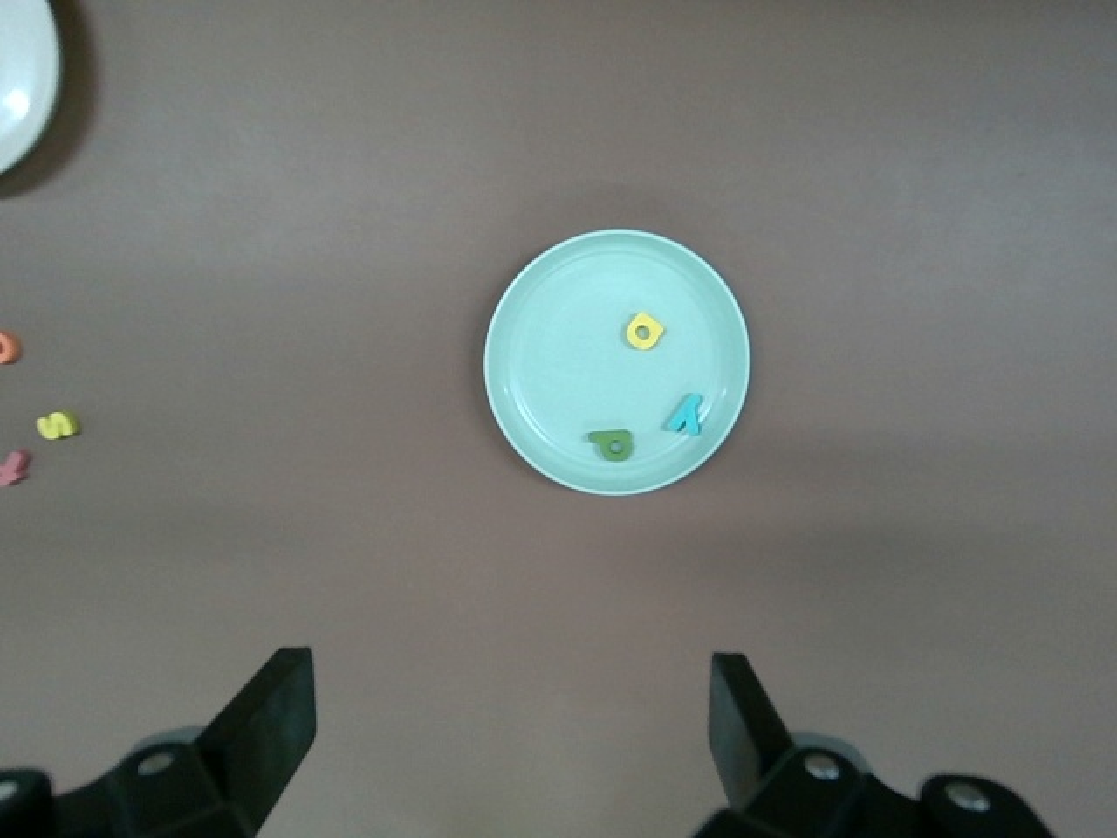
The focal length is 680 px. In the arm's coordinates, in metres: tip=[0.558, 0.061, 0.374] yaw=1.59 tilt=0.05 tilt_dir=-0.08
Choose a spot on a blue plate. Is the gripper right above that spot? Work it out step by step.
Blue plate: pixel (580, 370)
Spot straight below the gripper: (546, 420)
Offset right in the image ≈ 0.027 m
Offset up in the image ≈ 0.038 m
Image right, in the arm's axes = (cos(yaw), sin(yaw)) = (cos(1.59), sin(1.59)) = (-0.019, 1.000)
Image up, in the arm's axes = (-sin(yaw), cos(yaw)) = (-1.000, -0.019)
Move = offset right × image right + offset up × image up = 0.027 × (-0.019, 1.000) + 0.038 × (-1.000, -0.019) = (-0.039, 0.026) m
Target = tip + move = (0.558, 0.061) + (-0.039, 0.026) = (0.519, 0.087) m
Length of the move = √((-0.039)² + 0.026²) = 0.047 m
Lined up (within 0.02 m)? 0.047 ≥ 0.02, so no
